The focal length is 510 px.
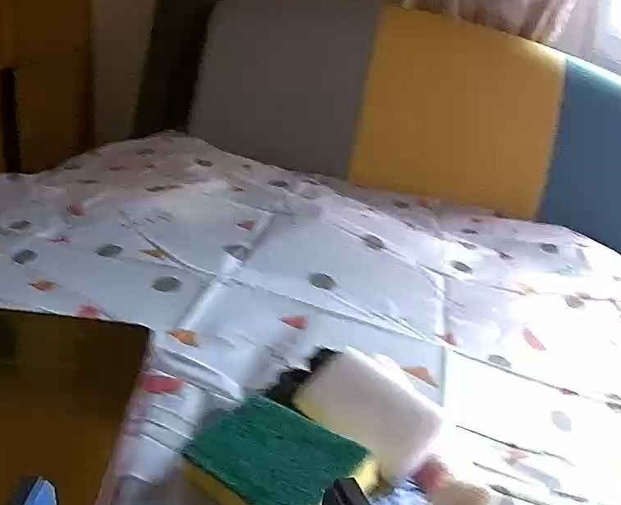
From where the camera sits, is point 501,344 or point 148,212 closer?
point 501,344

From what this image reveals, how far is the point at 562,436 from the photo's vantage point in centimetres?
40.9

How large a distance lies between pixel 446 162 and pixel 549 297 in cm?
40.1

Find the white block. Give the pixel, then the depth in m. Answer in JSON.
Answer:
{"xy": [371, 406], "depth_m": 0.317}

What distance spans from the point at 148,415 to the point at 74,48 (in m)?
1.35

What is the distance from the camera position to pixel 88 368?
13.53 inches

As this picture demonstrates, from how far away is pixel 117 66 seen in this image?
1.41 meters

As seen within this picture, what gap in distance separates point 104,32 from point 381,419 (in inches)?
58.20

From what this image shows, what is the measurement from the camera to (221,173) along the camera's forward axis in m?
0.80

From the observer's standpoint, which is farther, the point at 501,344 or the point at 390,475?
the point at 501,344

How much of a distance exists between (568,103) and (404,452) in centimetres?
85.1

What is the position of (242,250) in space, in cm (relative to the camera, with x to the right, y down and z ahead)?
(-7.9, -0.3, 58.9)

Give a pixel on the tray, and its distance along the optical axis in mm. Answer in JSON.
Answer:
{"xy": [25, 435], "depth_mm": 288}

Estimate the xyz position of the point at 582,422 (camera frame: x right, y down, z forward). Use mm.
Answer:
(282, 148, 433)

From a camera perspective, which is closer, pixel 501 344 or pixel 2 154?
pixel 501 344

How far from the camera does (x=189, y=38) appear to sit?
1.12 metres

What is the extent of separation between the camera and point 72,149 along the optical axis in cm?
139.9

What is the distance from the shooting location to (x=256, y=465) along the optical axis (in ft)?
0.87

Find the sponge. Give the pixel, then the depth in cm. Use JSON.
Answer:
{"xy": [272, 460], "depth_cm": 26.7}

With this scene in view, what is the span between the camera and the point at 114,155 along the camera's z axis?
0.88m
